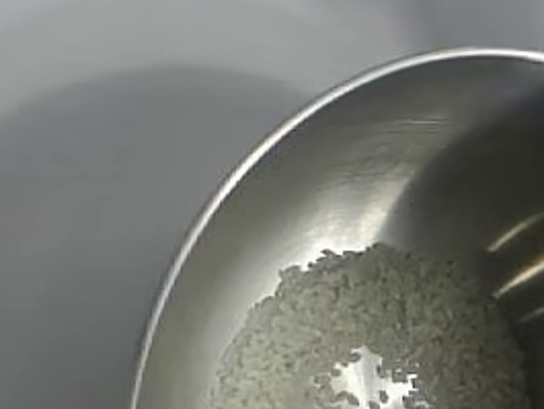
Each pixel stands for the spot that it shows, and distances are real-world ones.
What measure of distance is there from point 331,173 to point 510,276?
7.4 centimetres

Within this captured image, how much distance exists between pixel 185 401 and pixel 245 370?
23 millimetres

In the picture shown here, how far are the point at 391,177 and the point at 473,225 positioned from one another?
0.110 feet

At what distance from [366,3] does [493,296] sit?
11.0 cm

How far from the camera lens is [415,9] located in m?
0.378

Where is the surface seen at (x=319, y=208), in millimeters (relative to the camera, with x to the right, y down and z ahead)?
(15, 1, 335)

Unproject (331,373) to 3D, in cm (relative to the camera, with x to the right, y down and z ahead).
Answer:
(1.9, 5.5, 34.3)

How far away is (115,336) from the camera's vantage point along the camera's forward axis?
1.080ft

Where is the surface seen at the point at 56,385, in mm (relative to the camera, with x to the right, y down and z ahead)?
(-66, 55, 322)

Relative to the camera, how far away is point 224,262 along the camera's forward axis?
12.67 inches

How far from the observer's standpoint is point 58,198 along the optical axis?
0.328m

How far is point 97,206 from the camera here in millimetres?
332

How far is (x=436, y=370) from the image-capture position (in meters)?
0.351

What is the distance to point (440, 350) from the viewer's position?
352 millimetres

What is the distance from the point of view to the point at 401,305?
351mm

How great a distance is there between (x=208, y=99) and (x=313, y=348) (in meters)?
0.088

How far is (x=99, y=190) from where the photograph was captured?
33.3 centimetres
